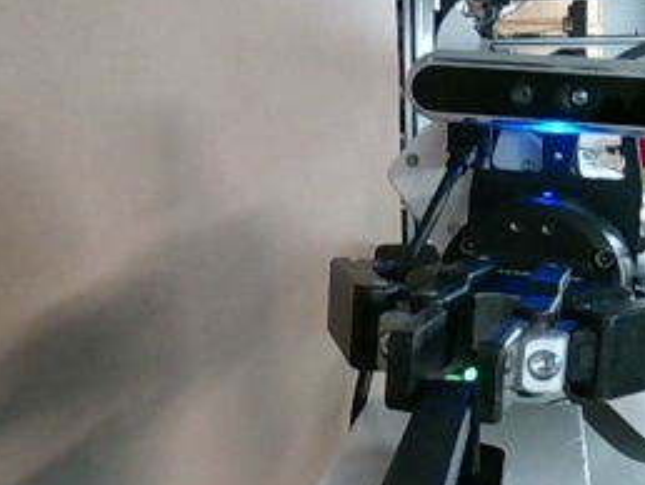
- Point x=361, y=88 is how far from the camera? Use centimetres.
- 113.6cm
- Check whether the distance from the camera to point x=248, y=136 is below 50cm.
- no
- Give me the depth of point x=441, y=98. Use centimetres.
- 38.7cm
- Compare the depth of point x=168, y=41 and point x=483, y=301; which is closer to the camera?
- point x=483, y=301
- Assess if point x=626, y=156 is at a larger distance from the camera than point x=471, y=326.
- yes
